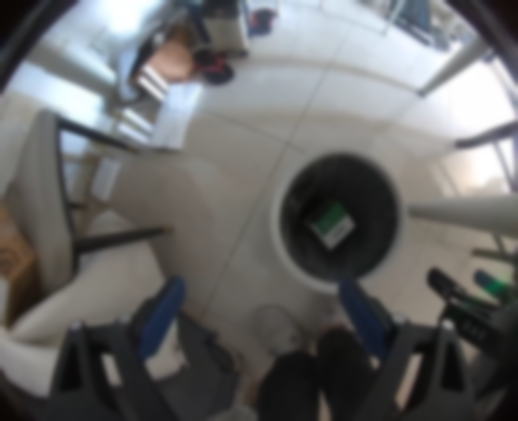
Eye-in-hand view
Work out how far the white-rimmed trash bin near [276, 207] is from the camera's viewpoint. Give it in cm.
31.2
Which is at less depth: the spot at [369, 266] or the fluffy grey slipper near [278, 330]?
spot at [369, 266]
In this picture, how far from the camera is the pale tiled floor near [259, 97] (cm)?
56.7
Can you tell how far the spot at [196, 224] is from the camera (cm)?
59.9
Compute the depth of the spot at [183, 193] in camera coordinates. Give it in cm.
59.8
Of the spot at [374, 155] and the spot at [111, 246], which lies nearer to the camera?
spot at [111, 246]
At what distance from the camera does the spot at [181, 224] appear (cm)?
60.3
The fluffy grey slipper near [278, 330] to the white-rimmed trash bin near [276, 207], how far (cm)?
41.7
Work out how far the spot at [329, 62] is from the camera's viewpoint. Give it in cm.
53.9
